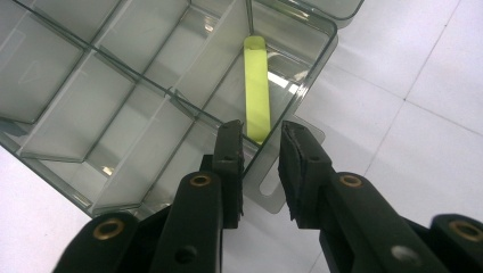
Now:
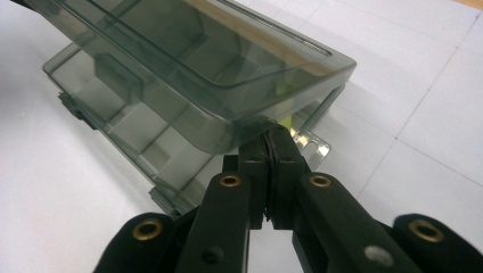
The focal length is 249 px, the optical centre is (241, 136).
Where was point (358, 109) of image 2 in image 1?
[354, 65]
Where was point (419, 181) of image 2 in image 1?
[436, 153]
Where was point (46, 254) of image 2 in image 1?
out of view
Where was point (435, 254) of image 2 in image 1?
on the gripper
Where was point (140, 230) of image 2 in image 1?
on the gripper
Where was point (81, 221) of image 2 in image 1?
[28, 253]
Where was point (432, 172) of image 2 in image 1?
[451, 139]
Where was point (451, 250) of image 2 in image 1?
on the gripper
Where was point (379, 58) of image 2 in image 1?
out of view
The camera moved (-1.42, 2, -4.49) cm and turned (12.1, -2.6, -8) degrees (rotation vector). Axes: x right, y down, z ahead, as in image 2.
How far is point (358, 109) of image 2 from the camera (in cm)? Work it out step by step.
Match in image 1: (354, 65)
Lens distortion: small
Corrected for the turn = (354, 65) rotated by (-12.1, 2.6, 8) degrees = (369, 135)
Parallax in y = 135 - 109 = 26 px
Pixels from centre = 135 - 136 = -1 px
Depth = (focal length * move down - pixels from centre * move ahead) / parallax = (249 * 2 - (-1) * (-4.49)) / 26 = (498 - 4.49) / 26 = 493.51 / 26 = 19.0 cm
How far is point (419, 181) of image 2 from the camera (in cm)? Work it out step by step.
Match in image 1: (436, 153)
Lens distortion: small
Corrected for the turn = (436, 153) rotated by (-12.1, 2.6, 8) degrees = (457, 240)
Parallax in y = 240 - 181 = 59 px
Pixels from centre = 240 - 136 = 104 px
Depth = (focal length * move down - pixels from centre * move ahead) / parallax = (249 * 2 - 104 * (-4.49)) / 59 = (498 - (-466.96)) / 59 = 964.96 / 59 = 16.4 cm
